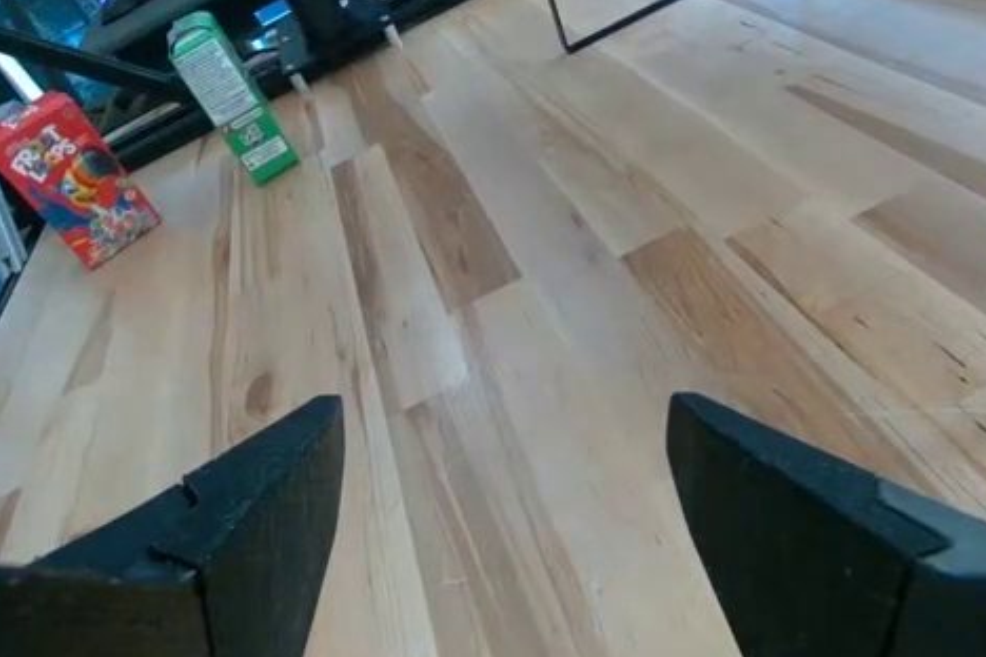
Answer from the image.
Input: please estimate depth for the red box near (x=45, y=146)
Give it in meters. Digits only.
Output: 0.524
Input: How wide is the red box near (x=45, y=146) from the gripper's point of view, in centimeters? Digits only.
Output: 7.2
